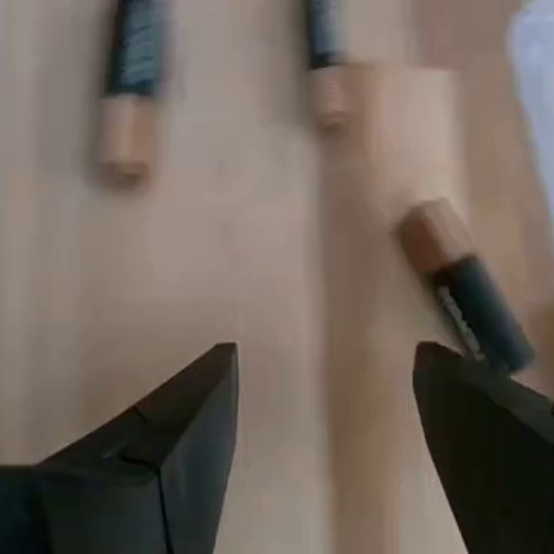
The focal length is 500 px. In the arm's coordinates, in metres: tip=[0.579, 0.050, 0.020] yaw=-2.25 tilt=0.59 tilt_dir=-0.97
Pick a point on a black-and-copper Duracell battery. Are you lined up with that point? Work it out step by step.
Black-and-copper Duracell battery: at (433, 233)
Spot straight below the gripper: (312, 366)
Error right in the image ≈ 0.031 m
Error up in the image ≈ 0.034 m
Image right, in the arm's axes = (cos(yaw), sin(yaw)) = (cos(-2.25), sin(-2.25)) = (-0.628, -0.778)
Image up, in the arm's axes = (-sin(yaw), cos(yaw)) = (0.778, -0.628)
Move = error right × image right + error up × image up = 0.031 × (-0.628, -0.778) + 0.034 × (0.778, -0.628) = (0.007, -0.045) m
Target = tip + move = (0.579, 0.050) + (0.007, -0.045) = (0.586, 0.005) m
Distance to move = √(0.007² + (-0.045)²) = 0.046 m
Lined up (within 0.02 m)? 0.046 ≥ 0.02, so no
